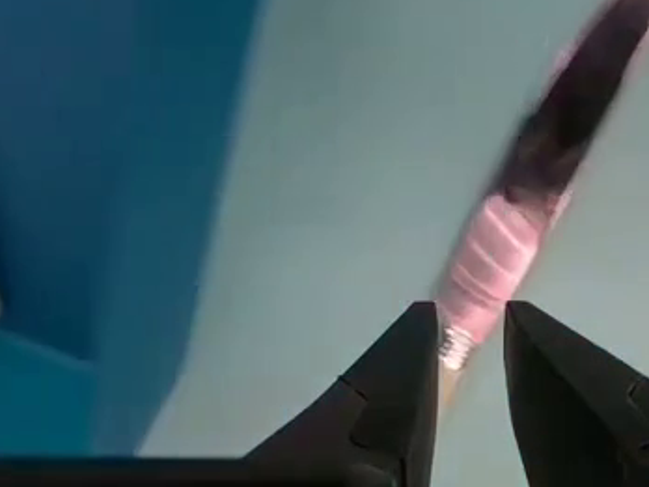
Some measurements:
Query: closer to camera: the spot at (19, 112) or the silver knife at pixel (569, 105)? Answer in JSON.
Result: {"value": "silver knife at pixel (569, 105)"}
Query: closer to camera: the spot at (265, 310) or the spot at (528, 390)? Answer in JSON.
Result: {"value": "spot at (528, 390)"}
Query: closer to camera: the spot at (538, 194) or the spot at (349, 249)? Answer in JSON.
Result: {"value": "spot at (538, 194)"}
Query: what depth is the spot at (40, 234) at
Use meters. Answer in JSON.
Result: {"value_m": 0.215}
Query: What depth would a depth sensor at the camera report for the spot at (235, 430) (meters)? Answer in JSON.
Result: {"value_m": 0.232}
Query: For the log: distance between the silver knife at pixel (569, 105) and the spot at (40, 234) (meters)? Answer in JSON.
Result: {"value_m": 0.171}
